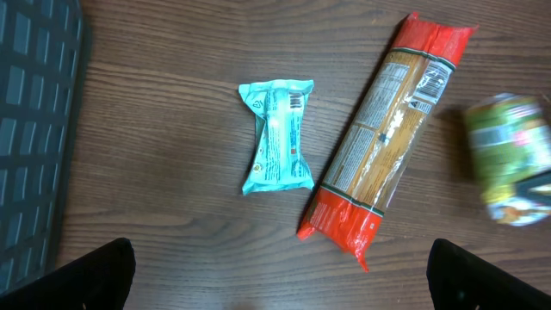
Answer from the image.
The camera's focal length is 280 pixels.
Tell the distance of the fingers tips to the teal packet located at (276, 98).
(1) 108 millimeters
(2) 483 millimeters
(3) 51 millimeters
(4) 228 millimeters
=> (4)
